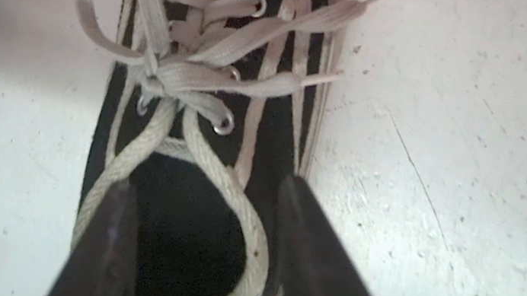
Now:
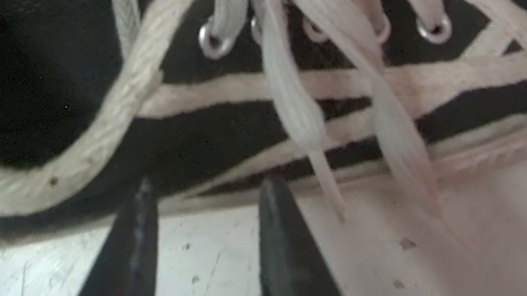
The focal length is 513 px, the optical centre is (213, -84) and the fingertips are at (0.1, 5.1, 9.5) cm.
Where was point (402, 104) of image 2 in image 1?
[299, 13]
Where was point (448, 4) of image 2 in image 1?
out of view
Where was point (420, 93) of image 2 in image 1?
out of view
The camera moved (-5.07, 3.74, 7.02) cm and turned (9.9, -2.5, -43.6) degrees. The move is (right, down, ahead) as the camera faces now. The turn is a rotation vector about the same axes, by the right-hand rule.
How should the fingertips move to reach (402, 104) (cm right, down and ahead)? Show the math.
Same point in image 1: (299, 13)
Lens distortion: small
With the camera's turn undone = (299, 13) rotated by (-9.9, 2.5, 43.6) degrees = (195, 145)
Shift in x = 195 − 402 = -207 px
Pixels from centre = 195 − 213 = -18 px
Depth = (focal length × move right − pixels from centre × move ahead) / shift = (513 × (-5.07) − (-18) × 7.02) / (-207) = (-2600.91 − (-126.36)) / (-207) = -2474.55 / (-207) = 12.0 cm
Right of the camera ≈ 4.4 cm
Down from the camera ≈ 4.1 cm
Offset = (right, down, depth) − fingertips = (4.4, 4.1, 12.0) − (0.1, 5.1, 9.5) = (4.3, -1.0, 2.5) cm
Between the fingers? no
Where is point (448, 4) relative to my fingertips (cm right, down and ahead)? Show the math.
Same point in image 1: out of view, so can't triangulate
Estimated depth ≈ 13.4 cm
Right of the camera = (x − centre x) × depth / focal length = (448 − 213) × 13.4 / 513 = 6.1 cm
Down from the camera = (y − centre y) × depth / focal length = (4 − (-84)) × 13.4 / 513 = 2.3 cm
Offset = (right, down, depth) − fingertips = (6.1, 2.3, 13.4) − (0.1, 5.1, 9.5) = (6.0, -2.8, 3.9) cm
Between the fingers? no
